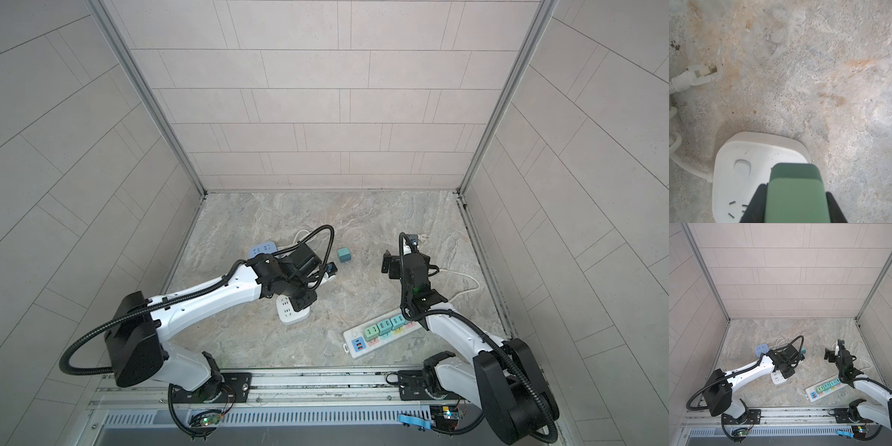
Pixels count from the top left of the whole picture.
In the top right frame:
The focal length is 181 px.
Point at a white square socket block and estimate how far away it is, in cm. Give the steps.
Location: (741, 184)
Edges: (712, 203), (784, 137)
Size in pixels = √((784 - 712)² + (203 - 137)²) = 98 px
Real size ≈ 9.7 cm
Distance = focal length · real size / size in pixels = 181 · 9.7 / 98 = 17.9 cm
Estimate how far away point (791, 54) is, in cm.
19.2
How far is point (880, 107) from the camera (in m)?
0.19
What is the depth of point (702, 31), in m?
0.20
